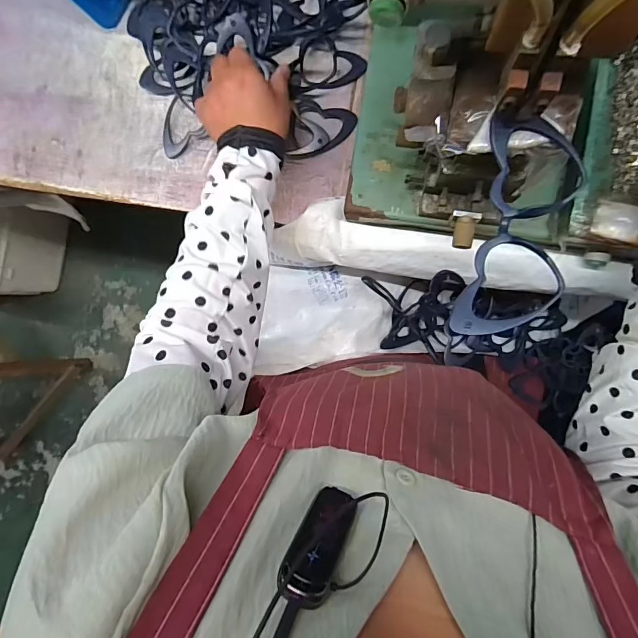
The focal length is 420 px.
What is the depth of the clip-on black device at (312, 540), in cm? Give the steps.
Edge pixels: (335, 487), (297, 603)
Actual size ≈ 6.3 cm
Size in the image = √((335 - 297)² + (603 - 487)²) = 122 px
Distance = focal length × actual size / size in the image = 420 × 6.3 / 122 = 21.7 cm
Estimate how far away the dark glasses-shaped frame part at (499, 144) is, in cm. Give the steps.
Edge pixels: (537, 115), (492, 335)
Actual size ≈ 14.4 cm
Size in the image = √((537 - 492)² + (335 - 115)²) = 225 px
Distance = focal length × actual size / size in the image = 420 × 14.4 / 225 = 26.9 cm
